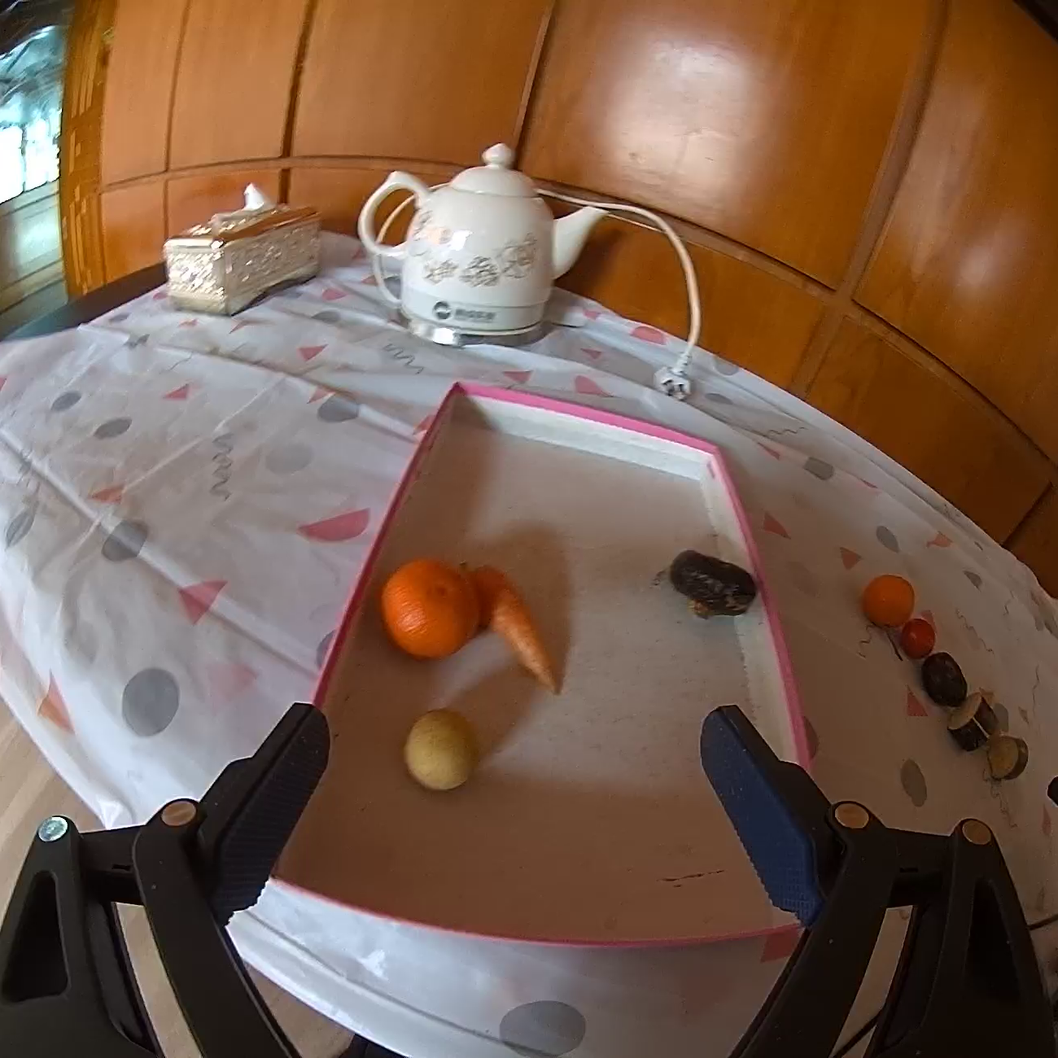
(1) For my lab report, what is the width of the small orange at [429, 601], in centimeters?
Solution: ~3.7 cm
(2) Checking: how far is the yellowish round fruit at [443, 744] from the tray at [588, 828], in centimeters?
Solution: ~6.4 cm
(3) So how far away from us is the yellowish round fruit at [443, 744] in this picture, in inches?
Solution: ~6.1 in
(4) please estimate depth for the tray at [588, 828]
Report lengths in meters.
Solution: ~0.165 m
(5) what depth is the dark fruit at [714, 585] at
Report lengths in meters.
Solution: ~0.224 m
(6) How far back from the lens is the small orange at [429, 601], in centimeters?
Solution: ~18.1 cm
